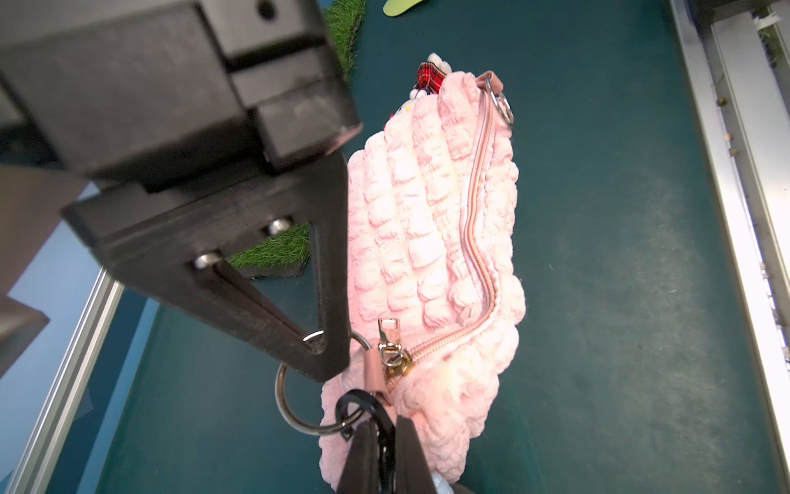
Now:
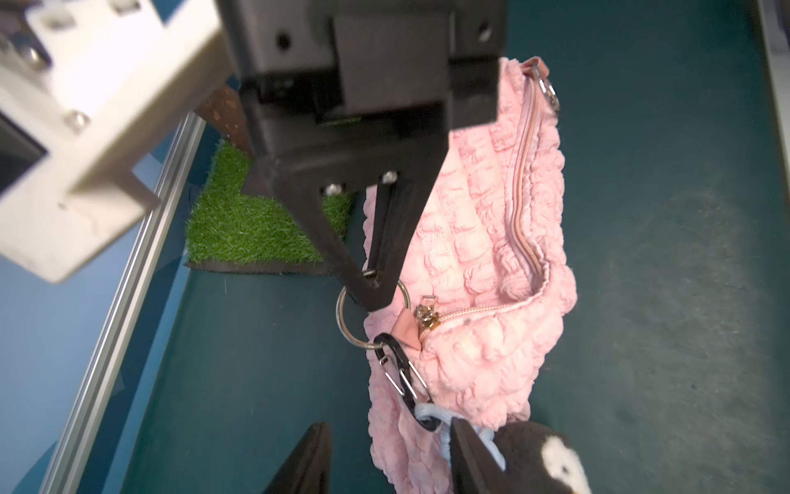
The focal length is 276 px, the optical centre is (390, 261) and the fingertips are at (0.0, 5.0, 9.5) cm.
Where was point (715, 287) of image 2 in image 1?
[652, 251]
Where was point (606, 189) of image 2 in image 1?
[555, 173]
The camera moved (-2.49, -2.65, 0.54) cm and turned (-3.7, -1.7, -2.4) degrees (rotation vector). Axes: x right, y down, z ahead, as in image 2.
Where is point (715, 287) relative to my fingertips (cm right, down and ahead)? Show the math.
Match in image 1: (652, 251)
Lens distortion: small
Corrected for the turn = (652, 251) rotated by (3.7, 1.7, 2.4) degrees = (669, 244)
Parallax in x = 669 - 715 = -46 px
Pixels from centre = 669 - 390 = 279 px
Depth = (focal length * move right - pixels from centre * move ahead) / parallax = (276 * (-2.49) - 279 * 0.54) / (-46) = (-687.24 - 150.66) / (-46) = -837.9 / (-46) = 18.2 cm
Right of the camera ≈ 21.5 cm
Down from the camera ≈ 1.5 cm
From the fingertips = (right, down, depth) - fingertips = (21.5, 1.5, 18.2) - (0.0, 5.0, 9.5) = (21.5, -3.5, 8.7) cm
If I closed now, would that point be between the fingertips? no
